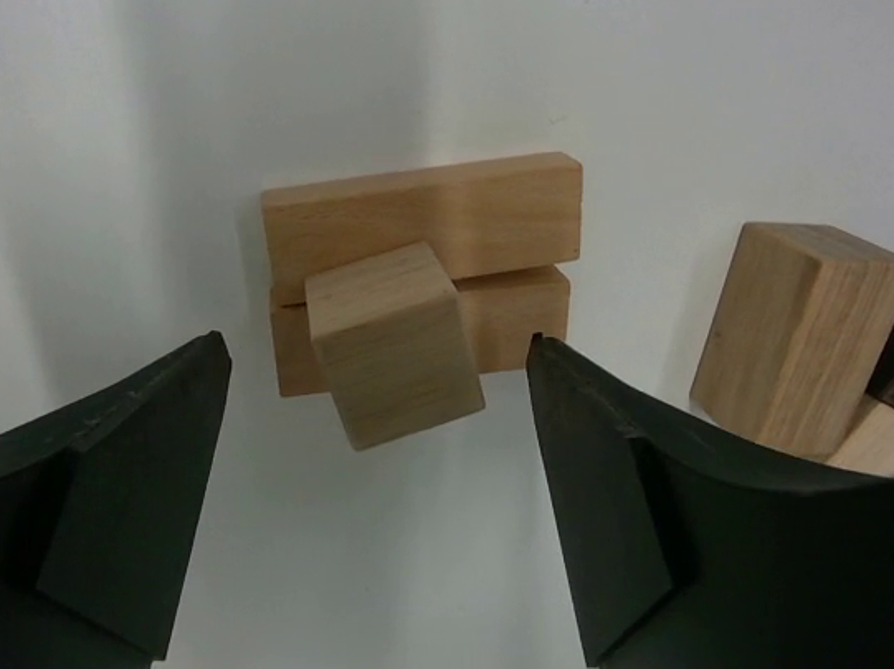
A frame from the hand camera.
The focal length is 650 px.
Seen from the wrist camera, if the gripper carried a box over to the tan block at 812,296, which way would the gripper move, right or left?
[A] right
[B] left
[A] right
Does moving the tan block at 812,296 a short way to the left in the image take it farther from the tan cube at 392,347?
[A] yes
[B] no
[B] no
